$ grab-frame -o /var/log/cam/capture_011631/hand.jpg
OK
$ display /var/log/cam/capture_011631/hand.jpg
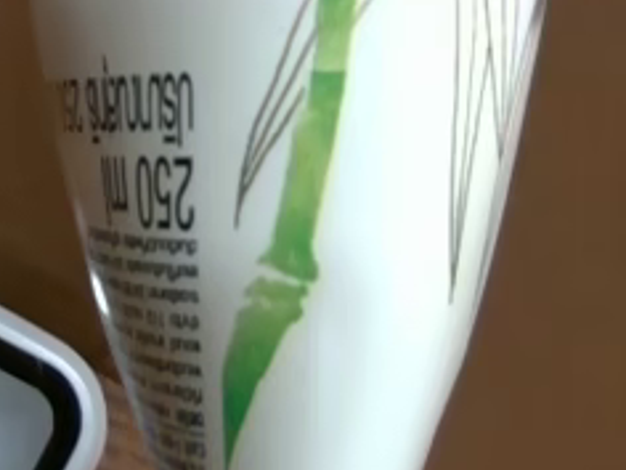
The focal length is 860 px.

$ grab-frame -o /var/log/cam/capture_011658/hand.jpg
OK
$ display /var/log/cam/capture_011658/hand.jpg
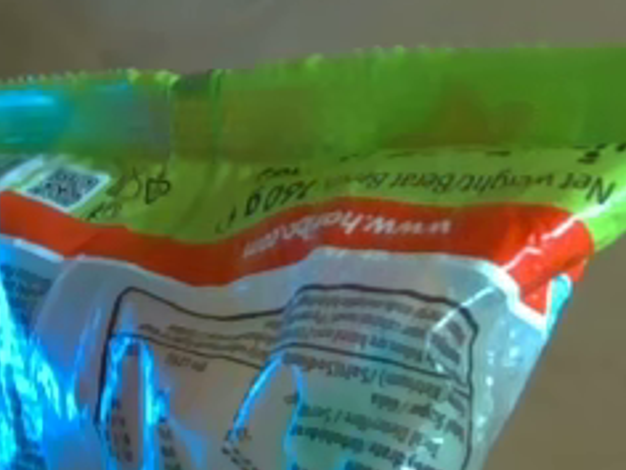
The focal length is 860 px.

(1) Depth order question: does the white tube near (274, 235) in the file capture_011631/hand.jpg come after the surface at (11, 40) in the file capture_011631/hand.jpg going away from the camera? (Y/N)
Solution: N
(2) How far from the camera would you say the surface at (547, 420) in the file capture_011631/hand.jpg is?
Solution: 297 mm
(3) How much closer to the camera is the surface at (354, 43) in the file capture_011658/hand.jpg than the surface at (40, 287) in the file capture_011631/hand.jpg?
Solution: 82 mm
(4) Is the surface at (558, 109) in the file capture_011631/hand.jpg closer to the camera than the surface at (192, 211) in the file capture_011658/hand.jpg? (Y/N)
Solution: N
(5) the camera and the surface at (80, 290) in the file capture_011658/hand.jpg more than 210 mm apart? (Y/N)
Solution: N
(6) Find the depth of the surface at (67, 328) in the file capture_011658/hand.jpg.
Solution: 119 mm
